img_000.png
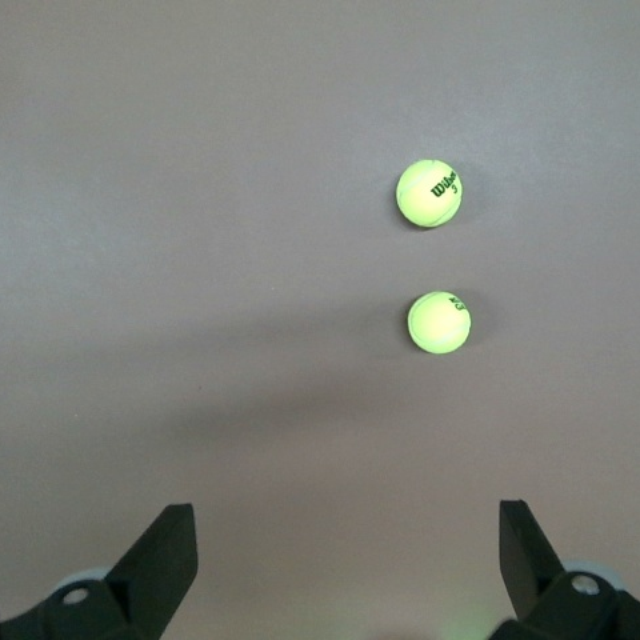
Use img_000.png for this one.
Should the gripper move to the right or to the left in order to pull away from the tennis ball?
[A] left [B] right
A
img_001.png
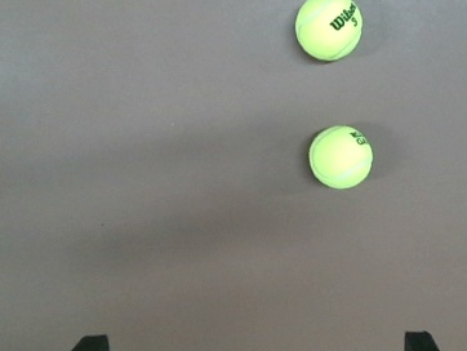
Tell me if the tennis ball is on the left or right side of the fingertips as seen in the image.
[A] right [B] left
A
